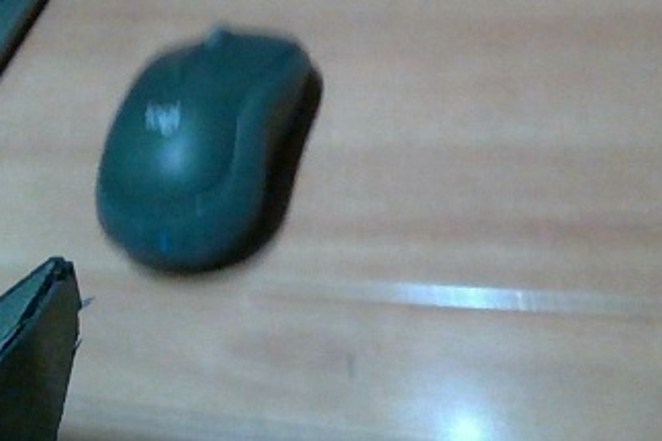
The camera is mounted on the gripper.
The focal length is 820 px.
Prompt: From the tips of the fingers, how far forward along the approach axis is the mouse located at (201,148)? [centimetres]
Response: approx. 12.4 cm

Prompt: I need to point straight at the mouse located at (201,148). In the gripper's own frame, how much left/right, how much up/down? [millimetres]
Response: left by 47 mm and down by 59 mm

